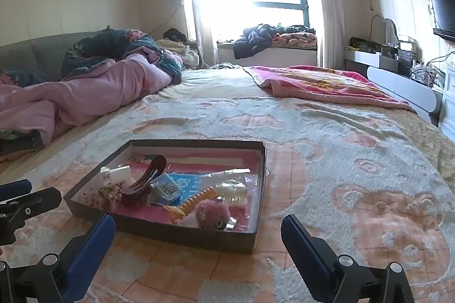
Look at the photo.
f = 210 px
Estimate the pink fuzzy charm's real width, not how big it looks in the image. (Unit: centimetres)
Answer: Looks like 3.8 centimetres.
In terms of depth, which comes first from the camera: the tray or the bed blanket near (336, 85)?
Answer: The tray is closer to the camera.
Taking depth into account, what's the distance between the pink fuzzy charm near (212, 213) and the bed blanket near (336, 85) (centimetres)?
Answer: Roughly 98.5 centimetres.
